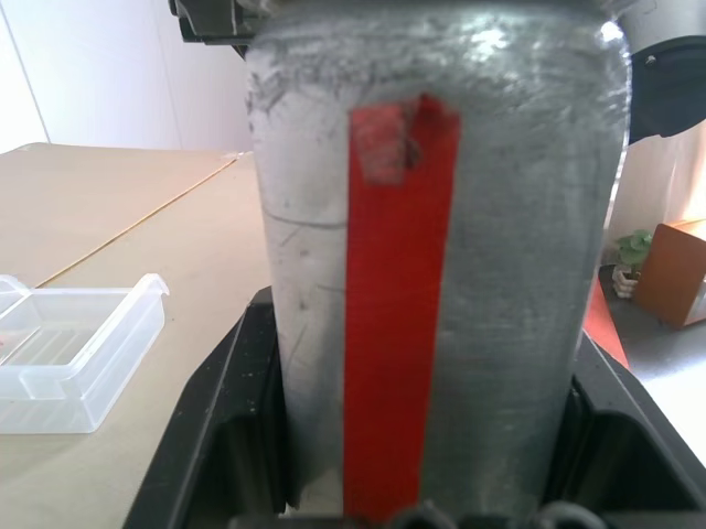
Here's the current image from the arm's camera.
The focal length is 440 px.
I'd like the distance from the camera to the point at column 474, row 174.
0.05 metres
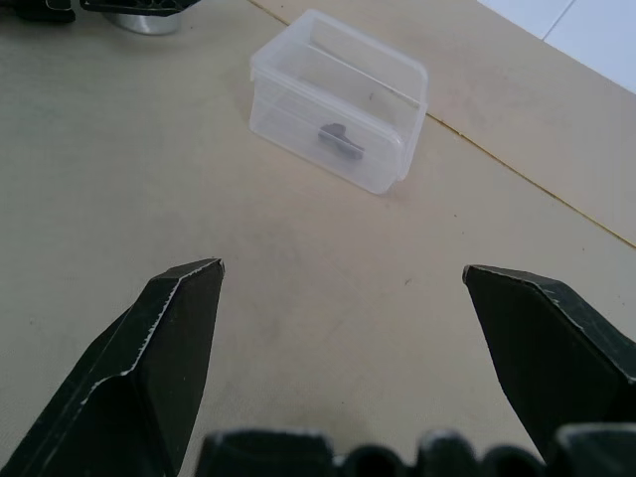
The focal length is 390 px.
I'd like the distance from the camera to the point at column 201, row 278.
0.08 metres
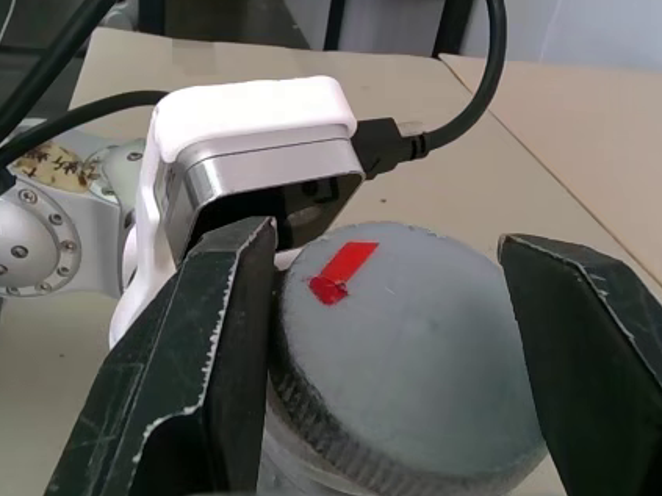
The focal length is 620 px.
I'd like the distance from the camera to the point at column 327, row 97.
0.14 metres
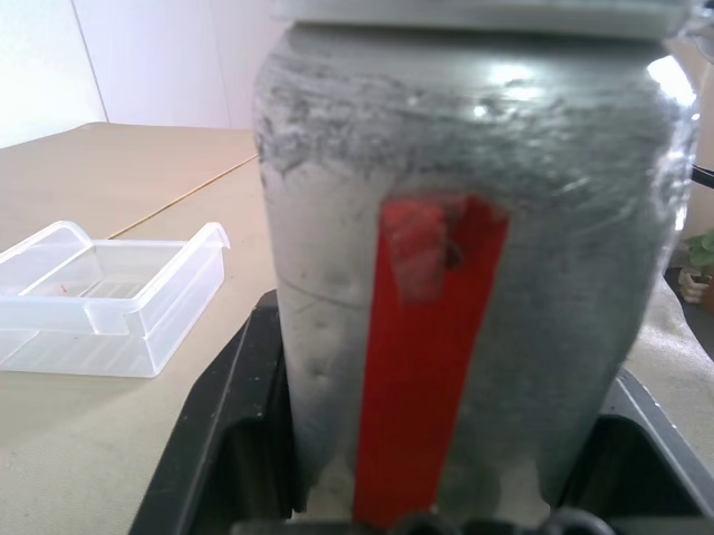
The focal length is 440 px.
I'd like the distance from the camera to the point at column 441, row 505.
0.06 metres
